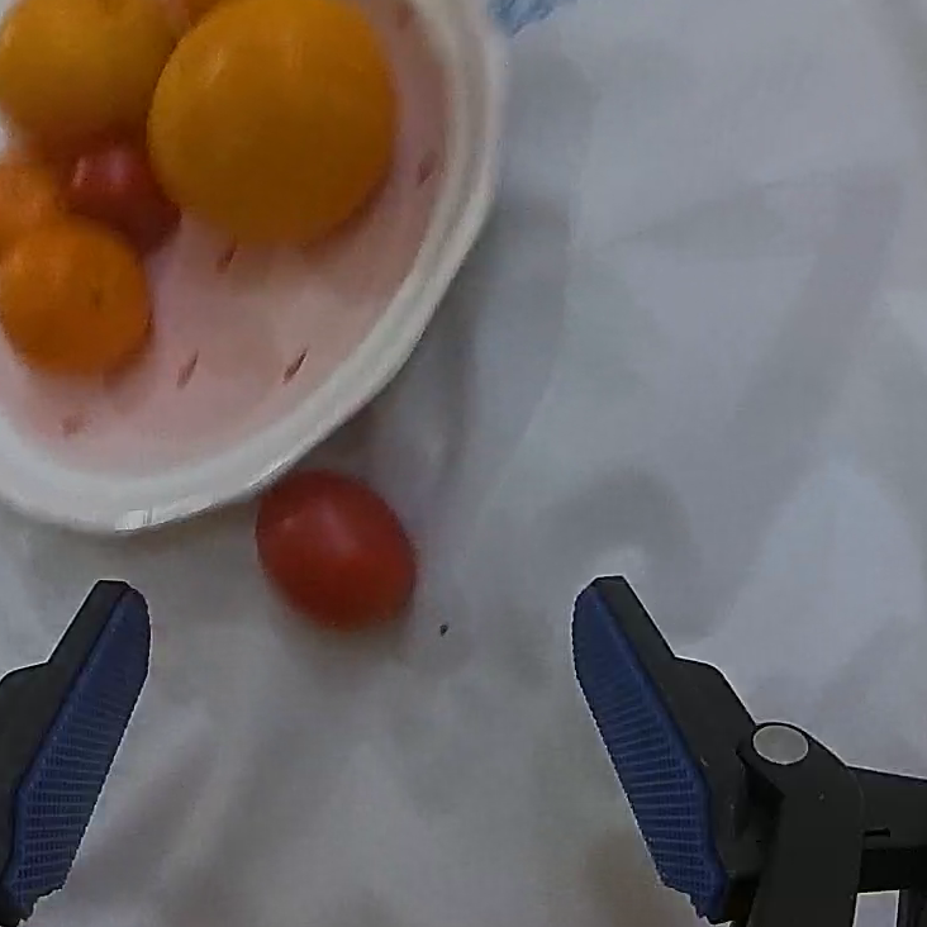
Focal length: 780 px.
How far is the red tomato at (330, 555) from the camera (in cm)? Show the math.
Real size: about 3.1 cm
Opposite edges: (276, 592), (395, 512)
Size in pixels = sqrt((395 - 276)^2 + (592 - 512)^2) = 143 px
Distance = focal length * real size / size in pixels = 780 * 3.1 / 143 = 16.9 cm
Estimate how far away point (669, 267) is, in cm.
14.8
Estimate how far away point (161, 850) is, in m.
0.180
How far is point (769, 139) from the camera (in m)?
0.142
